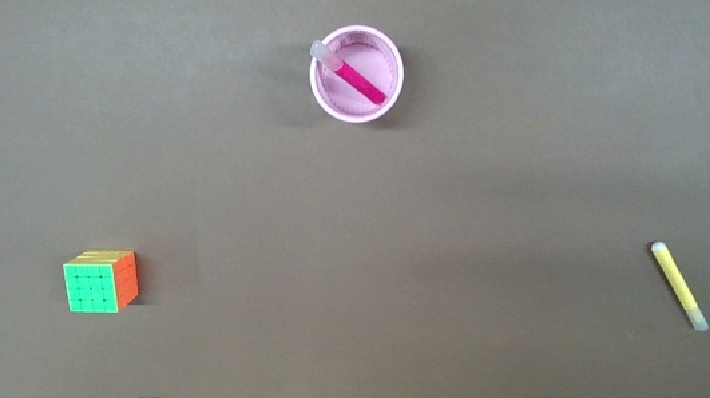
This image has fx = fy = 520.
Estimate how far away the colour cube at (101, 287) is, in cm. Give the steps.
Actual size ≈ 7.5 cm
Opposite edges: (98, 250), (104, 311)
Size in the image = √((104 - 98)² + (311 - 250)²) = 61 px
Depth = focal length · actual size / size in the image = 520 · 7.5 / 61 = 63.9 cm
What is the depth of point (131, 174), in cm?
61.8
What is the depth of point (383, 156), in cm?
60.1
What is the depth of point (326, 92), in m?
0.557
